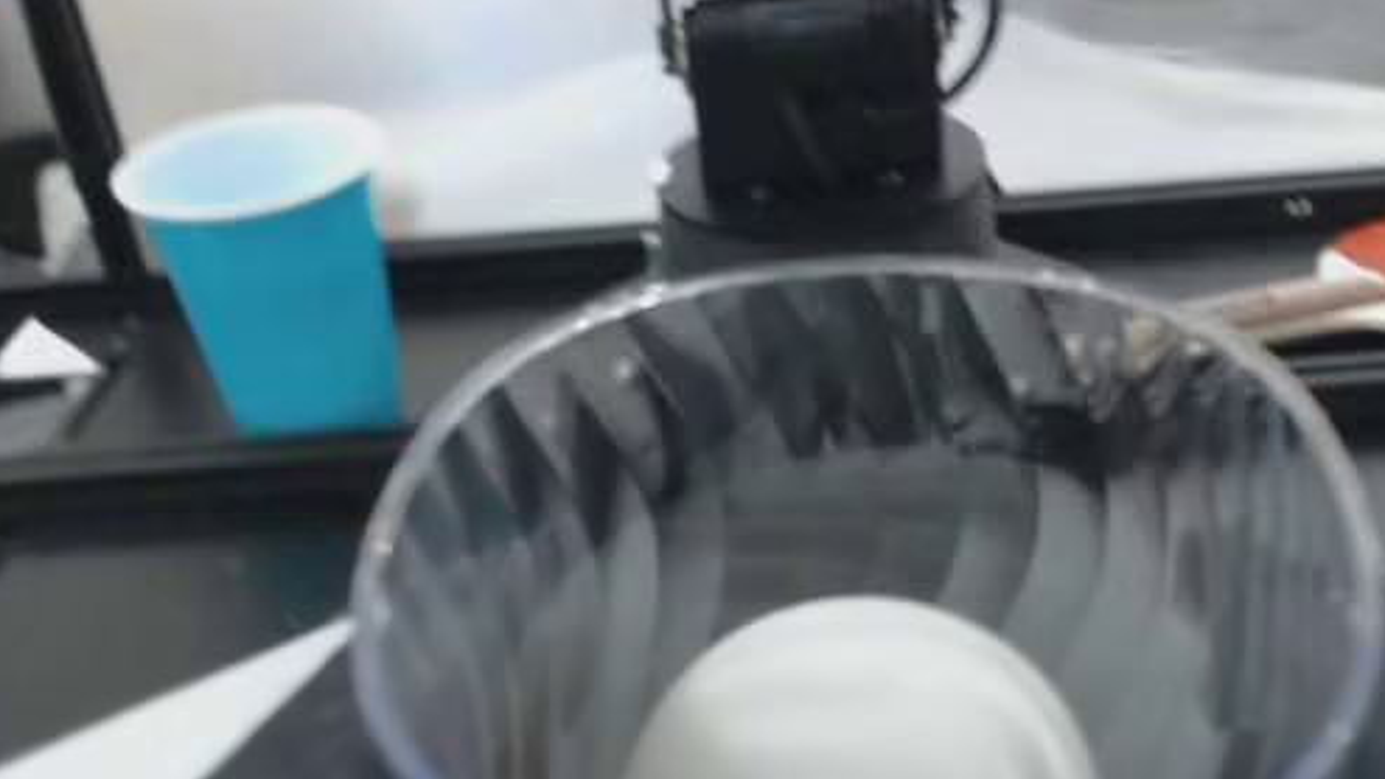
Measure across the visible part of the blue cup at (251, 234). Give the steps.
Real span ≈ 11.8 cm
Edges: (241, 111), (268, 432)
Apparent span = √((268 - 241)² + (432 - 111)²) = 322 px
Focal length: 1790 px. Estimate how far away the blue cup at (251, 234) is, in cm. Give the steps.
Distance from the camera = focal length × real span / apparent span = 1790 × 11.8 / 322 = 65.6 cm
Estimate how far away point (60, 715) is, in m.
0.547
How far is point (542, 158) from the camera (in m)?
0.913
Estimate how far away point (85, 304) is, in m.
0.779
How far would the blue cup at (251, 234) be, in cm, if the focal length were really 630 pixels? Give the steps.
Distance from the camera = focal length × real span / apparent span = 630 × 11.8 / 322 = 23.1 cm
